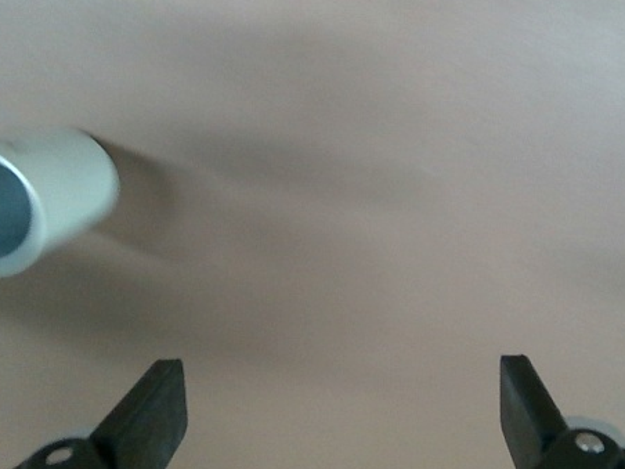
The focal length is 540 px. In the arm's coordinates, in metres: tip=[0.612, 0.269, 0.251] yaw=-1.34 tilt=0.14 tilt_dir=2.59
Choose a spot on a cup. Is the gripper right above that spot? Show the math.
Cup: at (13, 195)
Spot straight below the gripper: (396, 176)
Gap right in the image ≈ -0.263 m
Gap up in the image ≈ -0.002 m
Image right, in the arm's axes = (cos(yaw), sin(yaw)) = (cos(-1.34), sin(-1.34)) = (0.229, -0.973)
Image up, in the arm's axes = (-sin(yaw), cos(yaw)) = (0.973, 0.229)
Move = gap right × image right + gap up × image up = -0.263 × (0.229, -0.973) + (-0.002) × (0.973, 0.229) = (-0.062, 0.255) m
Goal = tip + move = (0.612, 0.269) + (-0.062, 0.255) = (0.550, 0.524) m
Distance to move = √((-0.062)² + 0.255²) = 0.262 m
Lined up (within 0.02 m)? 0.262 ≥ 0.02, so no
